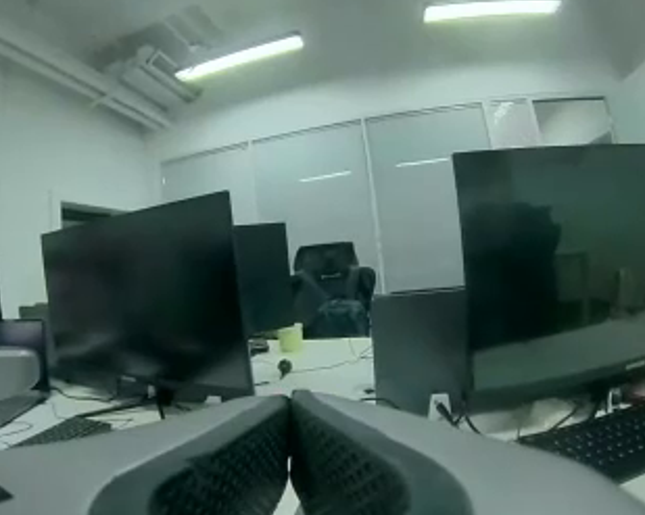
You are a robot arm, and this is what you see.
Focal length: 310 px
- In the actual world, point x=101, y=242 is how far from point x=485, y=51?
(A) 26.4 ft (B) 13.2 ft
- B
- camera to point x=101, y=242 distance pls
(A) 3.9 ft (B) 14.0 ft (C) 2.0 ft (D) 7.4 ft
- C
- Give an estimate of the distance between point x=454, y=251 and point x=74, y=257.
(A) 6.3 ft (B) 10.1 ft
- B
- Kindly provide the distance between point x=383, y=142 and point x=454, y=92.
(A) 4.6 ft (B) 3.2 ft
- B
- Need depth of point x=74, y=257 from the camera.
(A) 17.7 ft (B) 2.1 ft (C) 4.3 ft (D) 8.7 ft
- B
- Along the viewing direction, how far away is point x=454, y=251?
(A) 6.5 ft (B) 10.1 ft
- B
- How far away does point x=383, y=142 sit from the point where this was shot?
(A) 22.6 ft (B) 48.6 ft (C) 10.5 ft
- C
